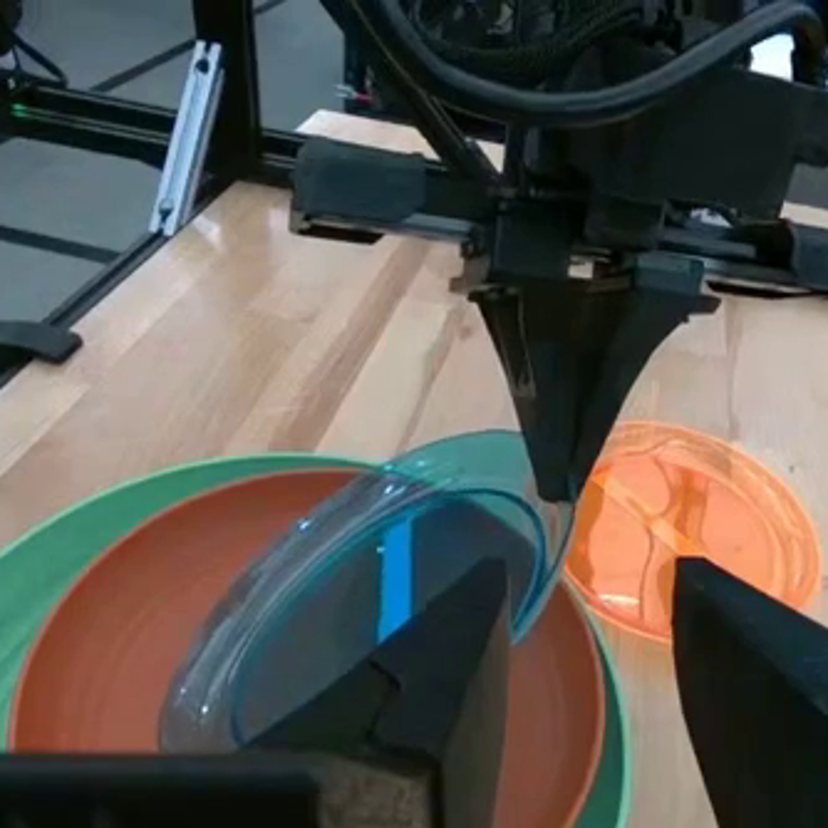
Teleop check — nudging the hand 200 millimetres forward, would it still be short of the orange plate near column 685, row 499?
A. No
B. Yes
B
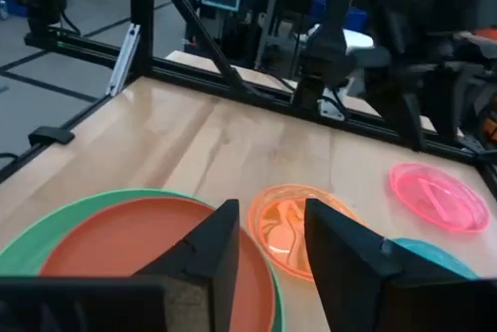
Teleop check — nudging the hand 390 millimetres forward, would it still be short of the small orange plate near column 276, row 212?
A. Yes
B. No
B
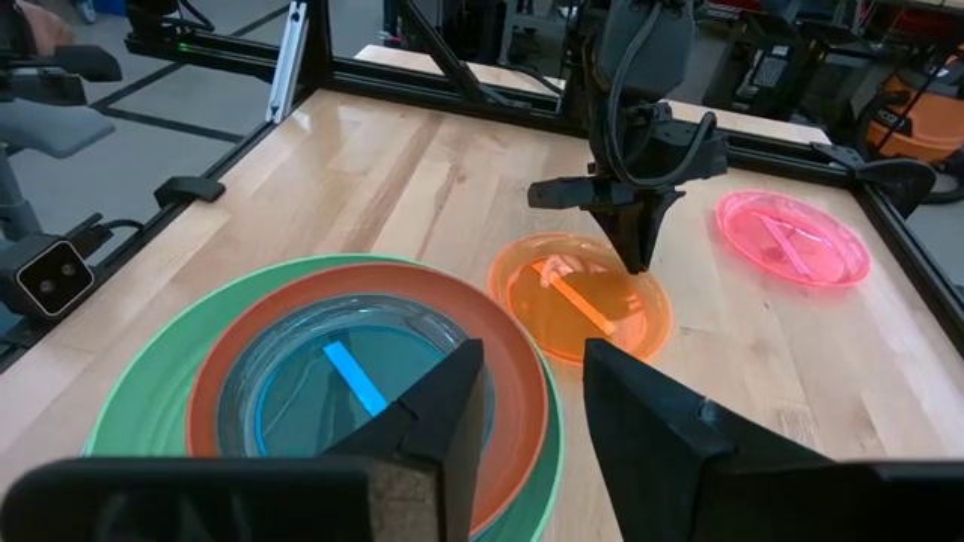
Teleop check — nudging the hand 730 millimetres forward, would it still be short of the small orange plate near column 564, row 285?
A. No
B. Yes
A
